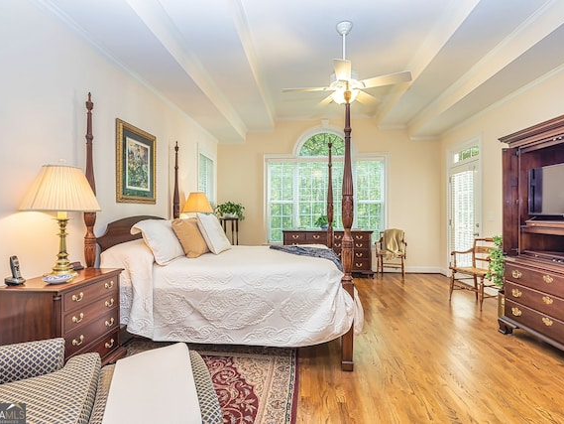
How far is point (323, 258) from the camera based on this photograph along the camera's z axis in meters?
2.71

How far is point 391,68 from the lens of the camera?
4062 mm

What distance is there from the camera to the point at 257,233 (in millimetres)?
6169

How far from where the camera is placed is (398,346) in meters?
2.71

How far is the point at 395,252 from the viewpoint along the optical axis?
542cm

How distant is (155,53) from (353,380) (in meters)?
3.13

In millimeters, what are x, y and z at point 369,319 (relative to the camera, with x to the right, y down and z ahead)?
(981, 1204, 3378)

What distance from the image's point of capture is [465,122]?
4.89 metres

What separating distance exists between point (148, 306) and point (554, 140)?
3.71m

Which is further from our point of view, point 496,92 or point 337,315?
point 496,92

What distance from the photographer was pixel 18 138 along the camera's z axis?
73.6 inches

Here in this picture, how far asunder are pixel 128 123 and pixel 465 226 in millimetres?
5124

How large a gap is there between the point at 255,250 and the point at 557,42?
10.9ft

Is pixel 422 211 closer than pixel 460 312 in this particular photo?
No

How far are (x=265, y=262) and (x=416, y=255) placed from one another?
436 cm

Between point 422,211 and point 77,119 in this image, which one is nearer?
point 77,119

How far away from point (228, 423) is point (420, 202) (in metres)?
5.36

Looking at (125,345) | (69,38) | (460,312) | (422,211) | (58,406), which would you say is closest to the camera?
(58,406)

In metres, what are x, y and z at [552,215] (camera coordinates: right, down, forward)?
(2.58, 0.04, 2.87)

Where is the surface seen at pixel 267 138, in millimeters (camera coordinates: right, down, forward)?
(-305, -1508, 6171)

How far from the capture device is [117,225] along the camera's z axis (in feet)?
8.98

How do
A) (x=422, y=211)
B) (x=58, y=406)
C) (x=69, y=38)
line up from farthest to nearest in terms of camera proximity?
(x=422, y=211) → (x=69, y=38) → (x=58, y=406)

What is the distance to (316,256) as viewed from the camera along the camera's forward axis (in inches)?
111
